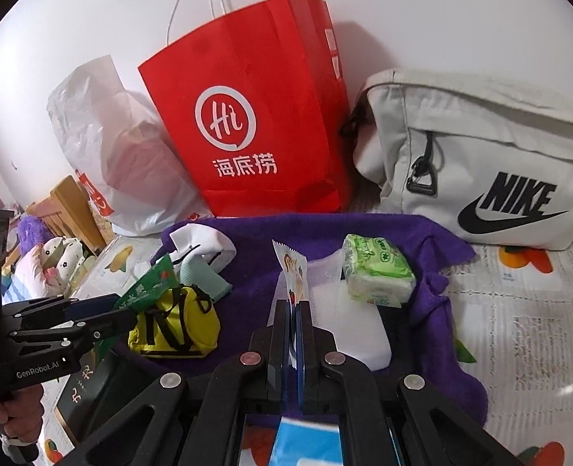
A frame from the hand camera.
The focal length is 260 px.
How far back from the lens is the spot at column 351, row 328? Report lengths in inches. 6.9 inches
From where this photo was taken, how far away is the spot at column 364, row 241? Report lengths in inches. 8.8 inches
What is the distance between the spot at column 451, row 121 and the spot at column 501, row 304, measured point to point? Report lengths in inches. 7.2 inches
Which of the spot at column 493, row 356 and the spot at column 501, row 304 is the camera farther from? The spot at column 501, row 304
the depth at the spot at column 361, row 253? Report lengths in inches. 8.2 inches
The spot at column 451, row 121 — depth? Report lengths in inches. 7.2 inches
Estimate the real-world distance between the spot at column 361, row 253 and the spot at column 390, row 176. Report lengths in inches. 4.3 inches
